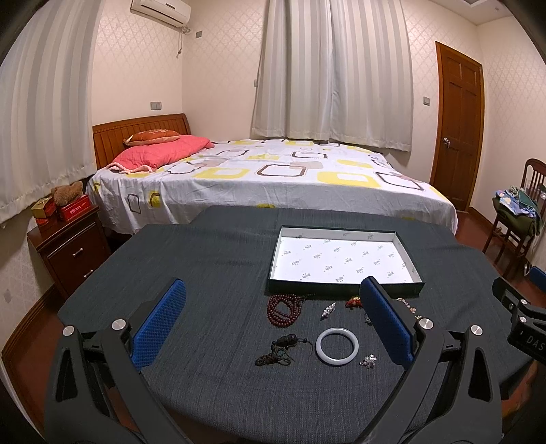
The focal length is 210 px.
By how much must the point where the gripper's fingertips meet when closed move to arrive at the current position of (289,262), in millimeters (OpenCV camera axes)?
(36, 61, 347)

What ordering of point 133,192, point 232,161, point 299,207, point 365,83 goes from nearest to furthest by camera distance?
point 299,207 < point 133,192 < point 232,161 < point 365,83

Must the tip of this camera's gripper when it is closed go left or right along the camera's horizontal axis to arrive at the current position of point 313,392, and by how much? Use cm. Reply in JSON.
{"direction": "right", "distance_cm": 5.5}

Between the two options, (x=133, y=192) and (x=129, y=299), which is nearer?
(x=129, y=299)

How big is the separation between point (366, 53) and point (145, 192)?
2.247m

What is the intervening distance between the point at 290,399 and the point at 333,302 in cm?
20.4

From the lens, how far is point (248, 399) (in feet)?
0.676

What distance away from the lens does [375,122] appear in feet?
5.724

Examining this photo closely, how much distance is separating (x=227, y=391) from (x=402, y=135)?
7.740 ft

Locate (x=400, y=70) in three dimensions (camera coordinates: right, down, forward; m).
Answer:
(1.296, -1.525, 1.440)

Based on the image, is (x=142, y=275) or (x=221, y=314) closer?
(x=221, y=314)

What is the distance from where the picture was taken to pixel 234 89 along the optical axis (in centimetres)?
193.9

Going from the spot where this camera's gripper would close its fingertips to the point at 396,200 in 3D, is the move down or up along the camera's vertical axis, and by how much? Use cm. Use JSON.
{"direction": "up", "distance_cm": 11.0}

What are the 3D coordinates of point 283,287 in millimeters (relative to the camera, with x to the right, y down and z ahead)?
(19, 126, 384)

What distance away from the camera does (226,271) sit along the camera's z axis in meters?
0.450

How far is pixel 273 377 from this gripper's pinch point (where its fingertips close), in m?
0.218

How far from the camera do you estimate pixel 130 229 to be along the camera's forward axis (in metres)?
1.000

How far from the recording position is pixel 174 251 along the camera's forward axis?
1.662 ft

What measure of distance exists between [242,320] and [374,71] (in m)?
2.274

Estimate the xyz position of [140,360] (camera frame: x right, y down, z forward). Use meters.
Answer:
(-0.053, 0.055, 0.057)

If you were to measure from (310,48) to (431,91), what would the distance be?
1405mm

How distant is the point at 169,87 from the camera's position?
1.775 m

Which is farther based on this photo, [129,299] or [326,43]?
[326,43]

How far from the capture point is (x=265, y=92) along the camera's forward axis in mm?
1829

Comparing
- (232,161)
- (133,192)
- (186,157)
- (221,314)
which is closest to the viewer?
(221,314)

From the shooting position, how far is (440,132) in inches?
64.75

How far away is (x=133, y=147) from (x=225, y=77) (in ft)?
4.300
